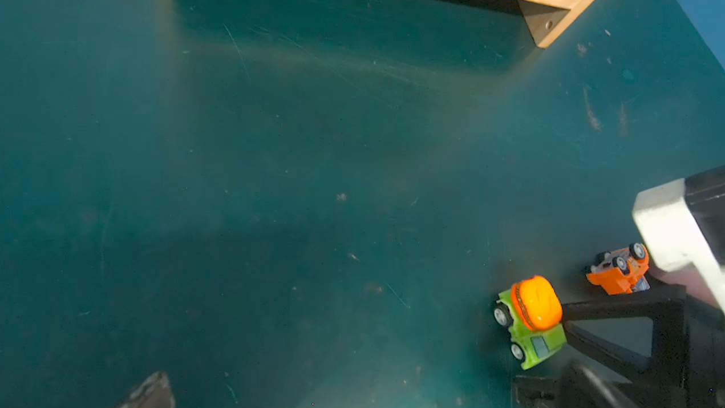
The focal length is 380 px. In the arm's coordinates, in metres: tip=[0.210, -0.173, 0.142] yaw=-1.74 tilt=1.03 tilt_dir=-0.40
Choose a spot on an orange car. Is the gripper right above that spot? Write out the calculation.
Orange car: pixel (618, 269)
Where the gripper would land: (270, 393)
Error right in the picture ≈ 0.253 m
Error up in the picture ≈ 0.075 m
Picture right, in the arm's axes = (cos(yaw), sin(yaw)) = (cos(-1.74), sin(-1.74)) = (-0.168, -0.986)
Picture up, in the arm's axes = (-sin(yaw), cos(yaw)) = (0.986, -0.168)
Move = error right · picture right + error up · picture up = 0.253 · (-0.168, -0.986) + 0.075 · (0.986, -0.168) = (0.031, -0.262) m
New position = tip + move = (0.210, -0.173) + (0.031, -0.262) = (0.241, -0.435) m
Length of the move = √(0.031² + (-0.262)²) = 0.264 m
Lined up (within 0.02 m)? 0.264 ≥ 0.02, so no
